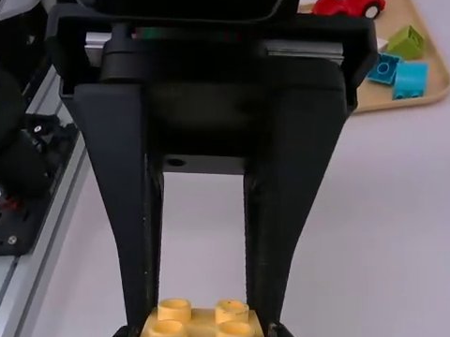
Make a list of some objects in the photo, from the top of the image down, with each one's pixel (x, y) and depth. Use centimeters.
1. green toy block: [407, 43], 46.1 cm
2. blue toy block: [411, 78], 42.0 cm

